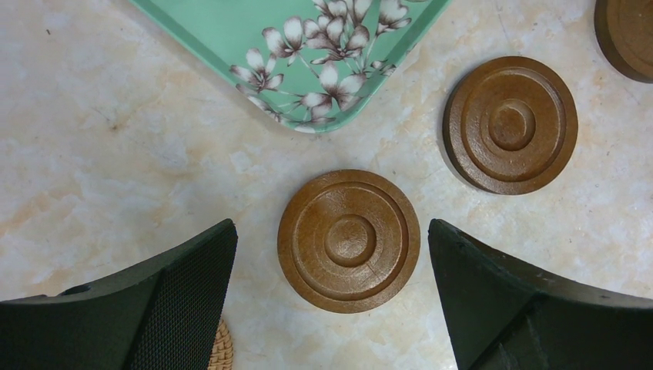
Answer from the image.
Question: Is the TCP nearer the green floral tray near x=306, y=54 or the bare brown coaster near x=622, y=15?
Answer: green floral tray

